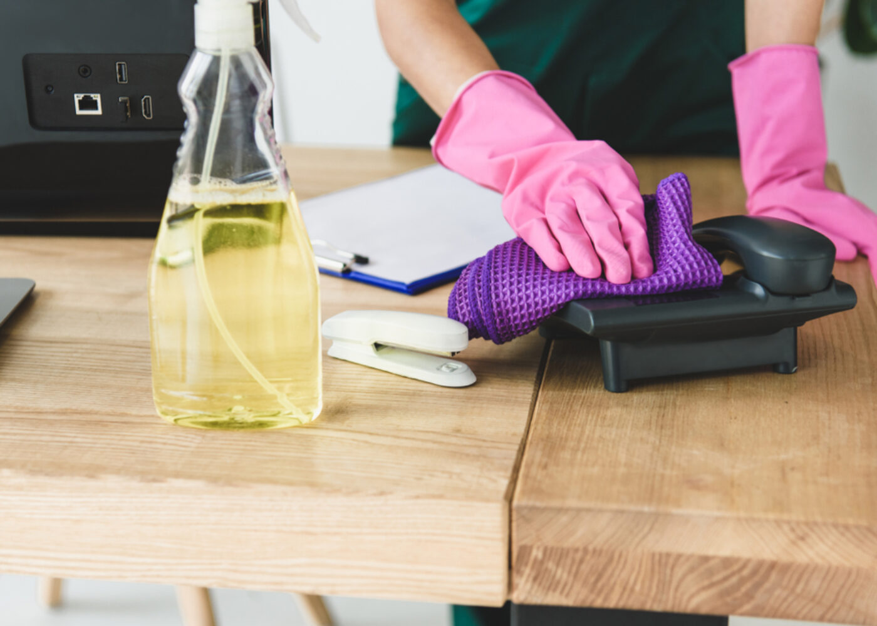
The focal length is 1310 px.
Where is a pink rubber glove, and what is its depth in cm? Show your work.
Location: (546, 178)
Endpoints: (457, 94), (648, 275)
Apparent size = √((648 − 457)² + (275 − 94)²) = 263 px
Physical size ≈ 20.4 cm
Depth = focal length × physical size / apparent size = 1310 × 20.4 / 263 = 101.6 cm
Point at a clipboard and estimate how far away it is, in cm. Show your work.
Location: (406, 228)
Endpoints: (309, 235), (504, 221)
Apparent size = √((504 − 309)² + (235 − 221)²) = 196 px
Physical size ≈ 17.3 cm
Depth = focal length × physical size / apparent size = 1310 × 17.3 / 196 = 115.6 cm
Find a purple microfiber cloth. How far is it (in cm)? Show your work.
Location: (542, 289)
Endpoints: (447, 313), (692, 240)
Apparent size = √((692 − 447)² + (313 − 240)²) = 256 px
Physical size ≈ 17.5 cm
Depth = focal length × physical size / apparent size = 1310 × 17.5 / 256 = 89.6 cm
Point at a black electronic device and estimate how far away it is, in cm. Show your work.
Location: (716, 313)
Endpoints: (543, 334), (832, 266)
Apparent size = √((832 − 543)² + (334 − 266)²) = 297 px
Physical size ≈ 19.9 cm
Depth = focal length × physical size / apparent size = 1310 × 19.9 / 297 = 87.8 cm
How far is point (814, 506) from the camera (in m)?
0.752
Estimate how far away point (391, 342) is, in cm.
88.5
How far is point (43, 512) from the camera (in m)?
0.783
